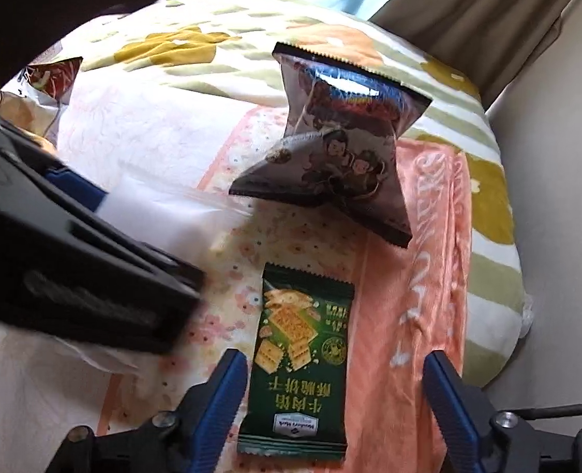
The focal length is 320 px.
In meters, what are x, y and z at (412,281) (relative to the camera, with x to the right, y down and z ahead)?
(0.066, 0.024, 0.163)

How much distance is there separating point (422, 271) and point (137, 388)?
6.24 inches

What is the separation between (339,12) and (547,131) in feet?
2.496

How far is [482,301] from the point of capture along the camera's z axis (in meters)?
0.407

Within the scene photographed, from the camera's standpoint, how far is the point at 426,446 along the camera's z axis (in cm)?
9.0

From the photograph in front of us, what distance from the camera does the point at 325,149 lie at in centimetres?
16.1

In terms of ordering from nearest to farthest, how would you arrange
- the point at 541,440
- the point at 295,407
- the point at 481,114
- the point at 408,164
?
the point at 541,440 < the point at 295,407 < the point at 408,164 < the point at 481,114

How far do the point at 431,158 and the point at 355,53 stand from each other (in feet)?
2.213

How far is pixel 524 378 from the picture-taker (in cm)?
48.4

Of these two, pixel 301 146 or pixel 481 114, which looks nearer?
pixel 301 146

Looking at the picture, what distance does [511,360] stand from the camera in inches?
21.48

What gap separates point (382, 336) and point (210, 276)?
9.9cm

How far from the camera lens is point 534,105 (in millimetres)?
744

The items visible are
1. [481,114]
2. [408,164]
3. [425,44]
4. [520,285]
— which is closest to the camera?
[408,164]

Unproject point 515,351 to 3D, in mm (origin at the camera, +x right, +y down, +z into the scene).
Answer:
(502, 250, 547)

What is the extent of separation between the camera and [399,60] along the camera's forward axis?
0.806 m

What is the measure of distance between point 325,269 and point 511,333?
1.339 feet

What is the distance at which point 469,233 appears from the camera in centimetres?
16.5

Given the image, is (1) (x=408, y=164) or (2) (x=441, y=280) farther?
(1) (x=408, y=164)

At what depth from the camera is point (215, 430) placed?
0.247 feet

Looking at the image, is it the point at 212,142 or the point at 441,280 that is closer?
the point at 441,280

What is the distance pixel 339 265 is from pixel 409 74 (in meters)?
0.819

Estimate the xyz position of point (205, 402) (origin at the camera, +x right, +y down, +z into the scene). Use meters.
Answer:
(-0.026, 0.046, 0.080)
